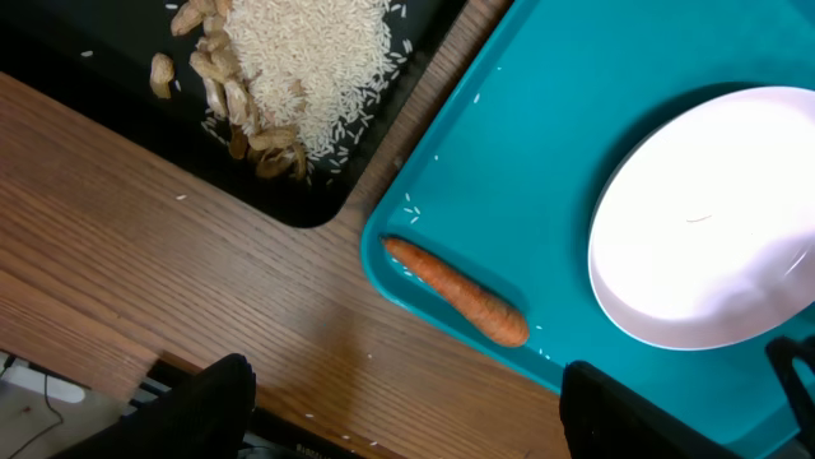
what correction lines the end effector up with the black tray @ [55, 29]? horizontal and vertical
left by 202 millimetres, up by 72 millimetres
How far ahead of the fingertips, along the approach axis, is the rectangular teal plastic tray @ [592, 68]?
197 millimetres
Is the target, the plate @ [703, 237], left or right of where the fingers are?
right
whats the distance gripper tips -> the carrot @ [490, 314]
204 millimetres
How far apart sideways are the gripper tips and the rectangular teal plastic tray @ [592, 68], and in what direction?
right by 111 millimetres
Along the approach axis only, how far from the fingertips to the black tray @ [55, 29]?
189 millimetres
How far must you still advance to be level with the plate @ [703, 237]?
192 millimetres
Should the gripper go up or down in the onboard camera view so it's aimed squarely at the rectangular teal plastic tray @ [592, 68]?
up
